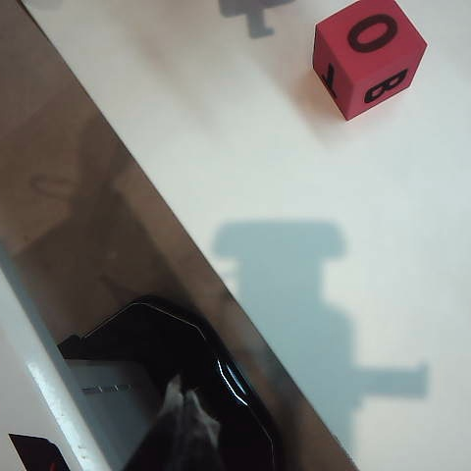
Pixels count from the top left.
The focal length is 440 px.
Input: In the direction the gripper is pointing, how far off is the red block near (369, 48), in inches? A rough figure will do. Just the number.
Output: 9
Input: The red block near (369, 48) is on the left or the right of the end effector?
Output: right
